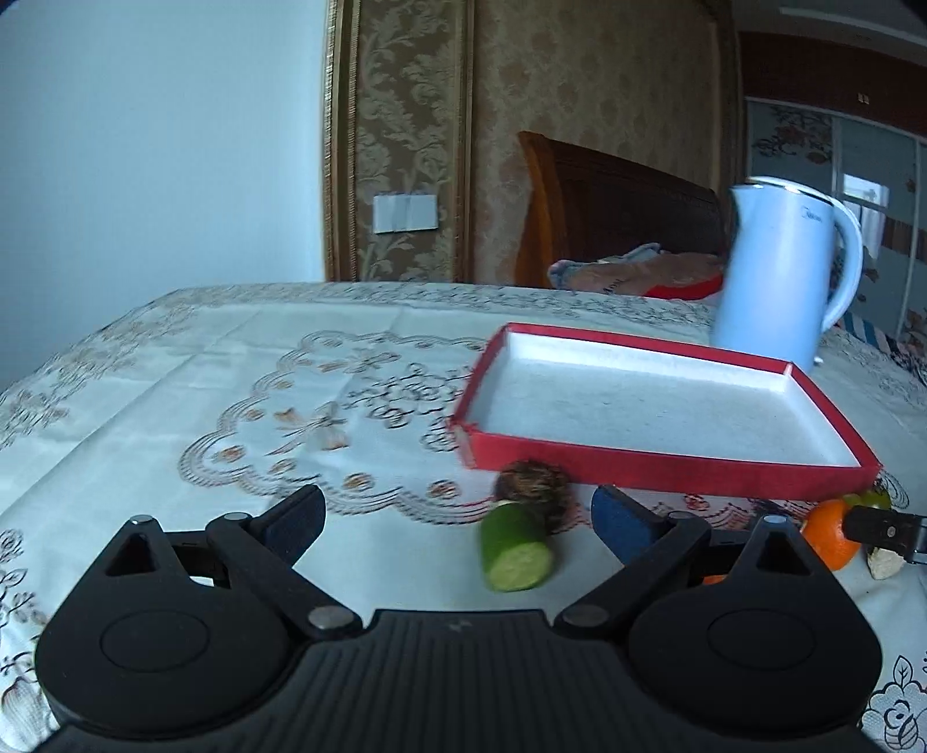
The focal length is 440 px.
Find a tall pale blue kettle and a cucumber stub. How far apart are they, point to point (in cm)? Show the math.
Tall pale blue kettle: pixel (774, 309), depth ≈ 39.8 cm
Cucumber stub: pixel (516, 552), depth ≈ 17.9 cm
Gap in the image plane ≈ 37.5 cm
Depth gap = 39.8 - 17.9 = 21.9 cm
Straight-line distance = √(gap in the image plane² + depth gap²) = √(37.5² + 21.9²) = 43.4 cm
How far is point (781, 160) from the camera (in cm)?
241.9
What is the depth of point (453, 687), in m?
0.046
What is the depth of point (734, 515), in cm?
22.6
